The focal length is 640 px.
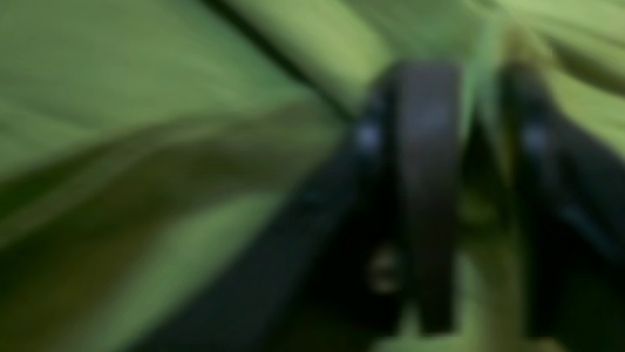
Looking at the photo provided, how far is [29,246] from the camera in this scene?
147mm

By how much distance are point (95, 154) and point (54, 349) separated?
0.133ft

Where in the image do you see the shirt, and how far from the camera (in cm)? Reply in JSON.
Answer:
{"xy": [19, 28], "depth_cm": 15.9}

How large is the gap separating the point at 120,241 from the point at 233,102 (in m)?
0.037

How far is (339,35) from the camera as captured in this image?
14.3 cm

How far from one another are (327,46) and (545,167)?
0.228ft

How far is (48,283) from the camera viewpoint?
5.85 inches

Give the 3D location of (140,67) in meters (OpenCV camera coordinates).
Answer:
(-0.035, -0.024, 0.153)

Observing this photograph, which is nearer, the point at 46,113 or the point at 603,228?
the point at 603,228

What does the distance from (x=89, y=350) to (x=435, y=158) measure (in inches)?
3.60

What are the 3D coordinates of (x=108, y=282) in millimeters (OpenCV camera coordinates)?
(-40, 22, 149)

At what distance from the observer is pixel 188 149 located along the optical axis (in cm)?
14.4

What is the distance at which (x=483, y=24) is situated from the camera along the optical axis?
13.1 centimetres

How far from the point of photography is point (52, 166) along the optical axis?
5.70 inches

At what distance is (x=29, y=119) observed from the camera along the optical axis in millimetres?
154

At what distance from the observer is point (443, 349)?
143 mm

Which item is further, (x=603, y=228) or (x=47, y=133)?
(x=47, y=133)
